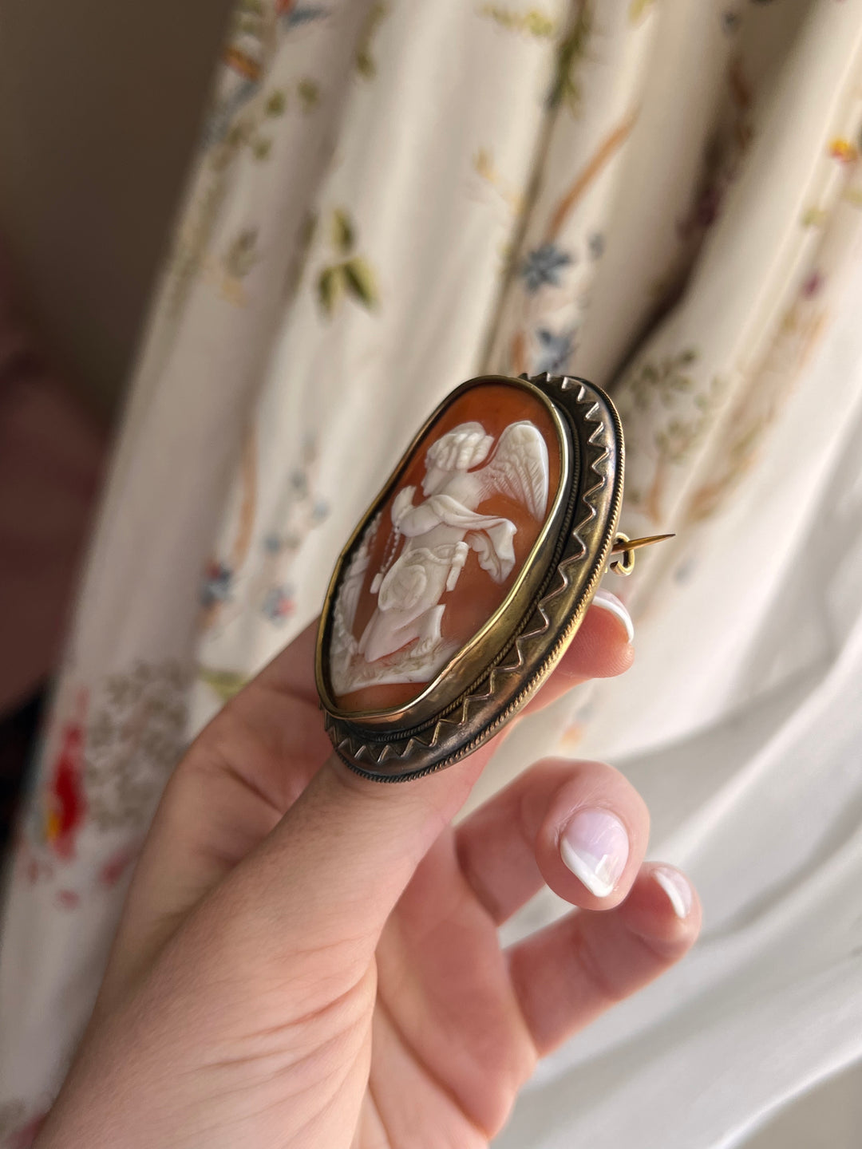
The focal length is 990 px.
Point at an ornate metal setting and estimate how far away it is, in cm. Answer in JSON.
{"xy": [516, 618], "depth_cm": 11.4}
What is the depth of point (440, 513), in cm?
12.2
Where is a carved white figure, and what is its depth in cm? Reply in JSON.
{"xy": [436, 551], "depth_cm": 12.0}
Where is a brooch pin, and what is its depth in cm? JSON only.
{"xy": [472, 571], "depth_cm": 11.8}
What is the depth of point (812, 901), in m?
0.152
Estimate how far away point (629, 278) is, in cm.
16.4
